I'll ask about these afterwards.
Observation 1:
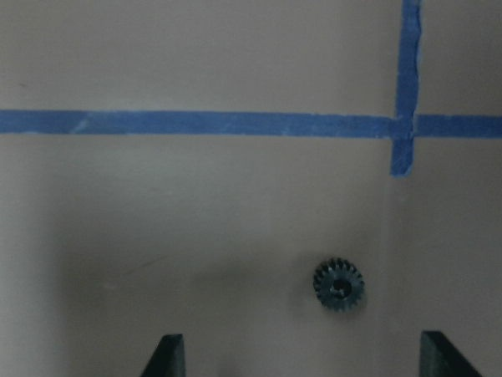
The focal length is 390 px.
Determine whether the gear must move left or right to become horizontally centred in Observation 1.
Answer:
left
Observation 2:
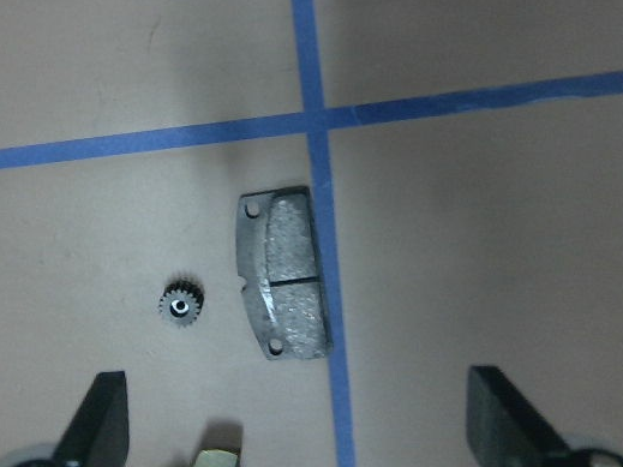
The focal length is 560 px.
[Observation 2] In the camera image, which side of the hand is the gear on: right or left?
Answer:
left
